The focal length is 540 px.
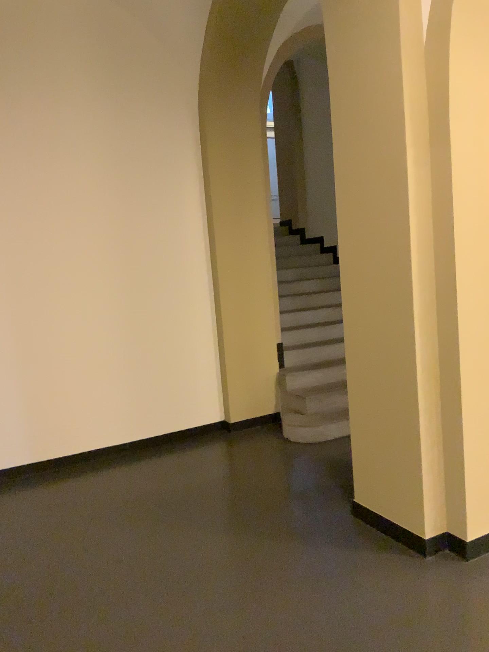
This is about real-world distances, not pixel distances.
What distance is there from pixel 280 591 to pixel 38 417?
8.42ft

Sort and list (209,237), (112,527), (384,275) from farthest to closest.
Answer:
(209,237) > (112,527) > (384,275)

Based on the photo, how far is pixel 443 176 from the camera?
8.11 ft

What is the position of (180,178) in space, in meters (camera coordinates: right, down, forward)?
(-0.54, -1.22, 4.71)

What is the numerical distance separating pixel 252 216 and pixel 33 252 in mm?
1897

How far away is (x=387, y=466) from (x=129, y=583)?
140cm

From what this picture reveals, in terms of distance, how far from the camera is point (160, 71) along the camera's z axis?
4539mm

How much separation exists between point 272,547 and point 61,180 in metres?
3.10

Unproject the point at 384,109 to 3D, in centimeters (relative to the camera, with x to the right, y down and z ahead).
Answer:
(66, -98, 254)

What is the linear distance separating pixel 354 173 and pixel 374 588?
1975 millimetres

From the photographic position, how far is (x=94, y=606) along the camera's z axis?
95.0 inches

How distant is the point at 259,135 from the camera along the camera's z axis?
4.86 metres

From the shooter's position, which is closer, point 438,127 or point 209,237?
point 438,127

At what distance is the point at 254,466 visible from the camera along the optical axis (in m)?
4.01

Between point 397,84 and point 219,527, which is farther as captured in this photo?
point 219,527

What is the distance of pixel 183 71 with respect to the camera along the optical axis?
182 inches

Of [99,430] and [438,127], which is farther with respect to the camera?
[99,430]

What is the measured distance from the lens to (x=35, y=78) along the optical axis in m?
4.11

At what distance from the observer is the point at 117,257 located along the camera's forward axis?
4.48m

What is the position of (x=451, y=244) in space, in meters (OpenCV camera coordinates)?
(0.95, -0.34, 2.47)

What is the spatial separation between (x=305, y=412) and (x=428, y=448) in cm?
207

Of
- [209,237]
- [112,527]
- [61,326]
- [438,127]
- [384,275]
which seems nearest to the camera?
[438,127]

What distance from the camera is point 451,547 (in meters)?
2.61
